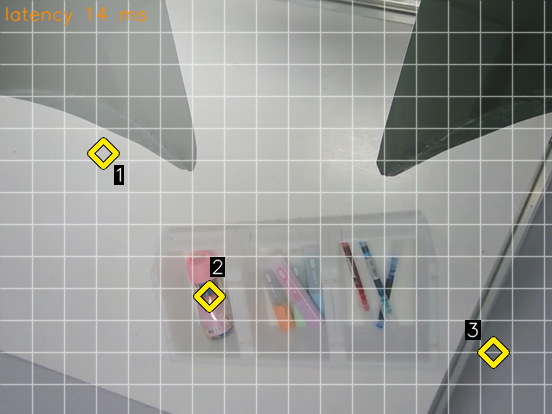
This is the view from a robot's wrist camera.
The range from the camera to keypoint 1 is 50.9 cm.
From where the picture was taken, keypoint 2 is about 48.6 cm away.
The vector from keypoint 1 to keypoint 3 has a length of 63.1 cm.
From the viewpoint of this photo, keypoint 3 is 46.4 cm away.
